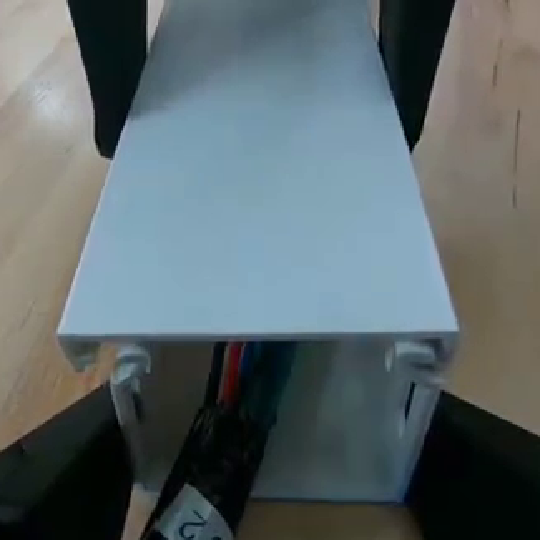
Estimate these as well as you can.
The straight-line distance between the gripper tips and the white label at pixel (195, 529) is 3.0 cm.
